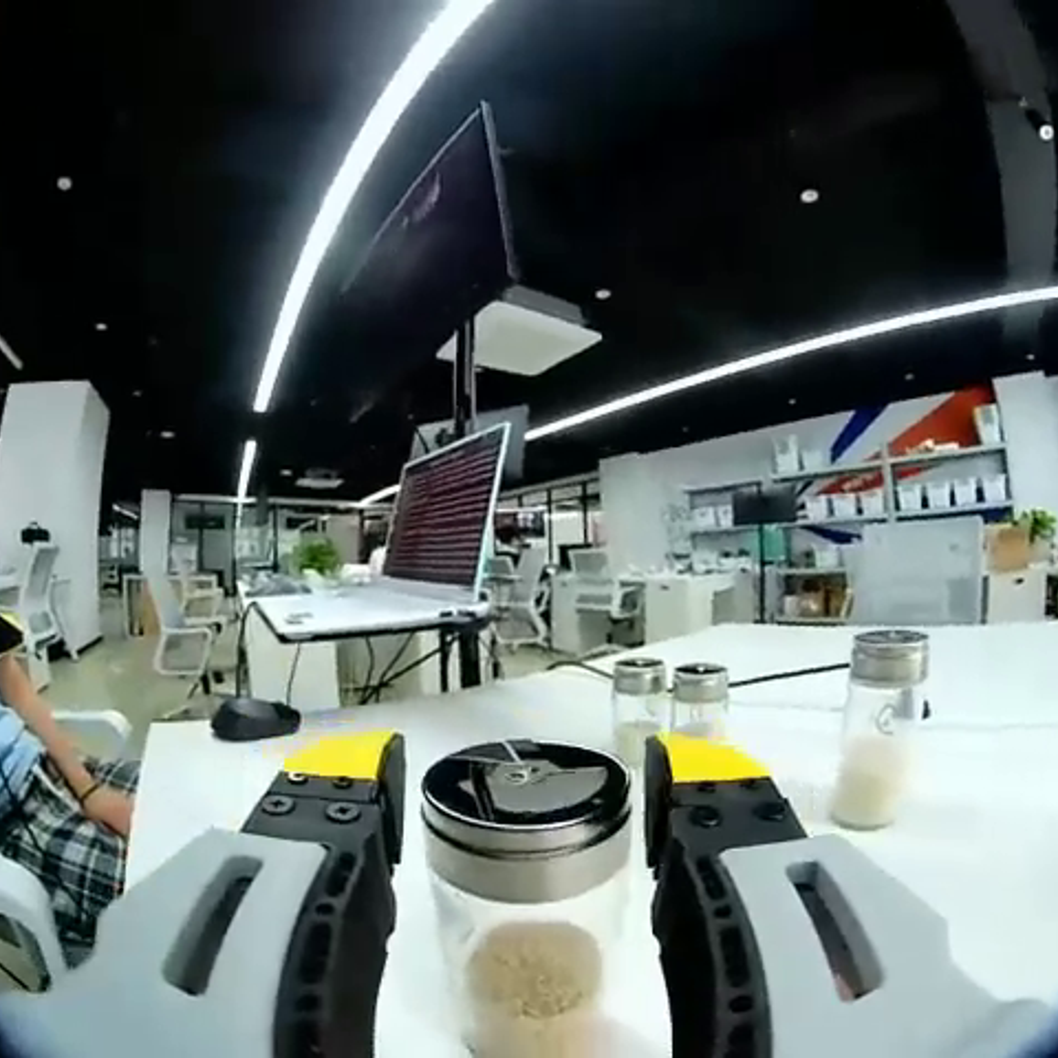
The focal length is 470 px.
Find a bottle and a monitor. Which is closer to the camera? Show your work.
Bottle: pixel (887, 660), depth: about 19.5 cm
Monitor: pixel (446, 505), depth: about 68.7 cm
Compare the depths: 19.5 < 68.7
Closer: bottle
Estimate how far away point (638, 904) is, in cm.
17.2
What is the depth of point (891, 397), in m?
3.713
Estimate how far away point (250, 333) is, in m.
3.077
